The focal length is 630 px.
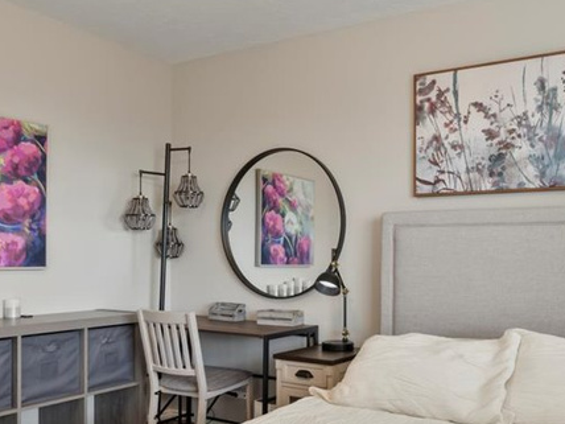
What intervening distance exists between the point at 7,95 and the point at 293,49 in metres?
1.63

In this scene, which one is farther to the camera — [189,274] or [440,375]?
[189,274]

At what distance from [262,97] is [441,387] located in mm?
2337

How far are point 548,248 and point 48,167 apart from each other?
279cm

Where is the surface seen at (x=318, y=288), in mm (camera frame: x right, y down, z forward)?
(205, 417, 3324)

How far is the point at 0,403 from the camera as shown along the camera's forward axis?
308cm

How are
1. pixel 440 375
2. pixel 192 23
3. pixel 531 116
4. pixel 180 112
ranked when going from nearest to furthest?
pixel 440 375 < pixel 531 116 < pixel 192 23 < pixel 180 112

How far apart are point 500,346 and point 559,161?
0.99 metres

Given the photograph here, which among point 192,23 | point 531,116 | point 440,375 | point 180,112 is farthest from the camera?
point 180,112

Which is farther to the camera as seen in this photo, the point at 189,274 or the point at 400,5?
the point at 189,274

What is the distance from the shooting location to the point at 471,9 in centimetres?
325

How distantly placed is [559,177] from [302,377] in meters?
1.58

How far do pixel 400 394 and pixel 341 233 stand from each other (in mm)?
1335

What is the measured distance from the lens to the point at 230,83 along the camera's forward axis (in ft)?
13.9

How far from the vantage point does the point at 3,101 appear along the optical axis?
361 cm

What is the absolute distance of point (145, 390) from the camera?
148 inches

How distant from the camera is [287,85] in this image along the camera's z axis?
393 cm

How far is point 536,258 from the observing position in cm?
280

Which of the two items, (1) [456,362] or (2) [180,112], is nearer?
(1) [456,362]

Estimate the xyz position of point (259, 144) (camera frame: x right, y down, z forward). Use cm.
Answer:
(-13, -41, 403)

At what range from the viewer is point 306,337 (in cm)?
366

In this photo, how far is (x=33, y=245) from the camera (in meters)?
3.68

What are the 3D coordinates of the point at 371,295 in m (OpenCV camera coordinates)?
(0.51, 0.47, 3.46)
